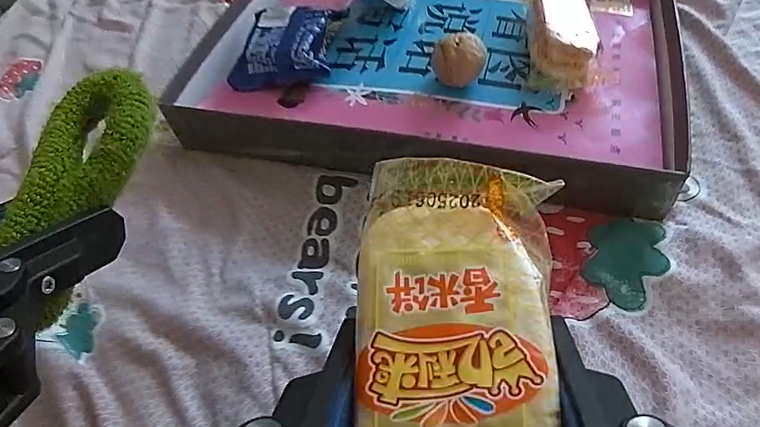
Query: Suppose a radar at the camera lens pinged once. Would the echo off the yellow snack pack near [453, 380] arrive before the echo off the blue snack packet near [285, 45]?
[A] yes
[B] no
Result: [A] yes
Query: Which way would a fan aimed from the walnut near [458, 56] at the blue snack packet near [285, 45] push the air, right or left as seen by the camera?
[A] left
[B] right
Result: [A] left
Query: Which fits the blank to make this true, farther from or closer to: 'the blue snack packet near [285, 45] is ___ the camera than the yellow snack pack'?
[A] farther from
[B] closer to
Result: [A] farther from
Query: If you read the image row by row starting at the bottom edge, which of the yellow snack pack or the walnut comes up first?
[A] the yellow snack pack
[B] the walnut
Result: [A] the yellow snack pack
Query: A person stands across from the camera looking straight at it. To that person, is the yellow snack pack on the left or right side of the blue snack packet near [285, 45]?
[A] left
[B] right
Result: [A] left
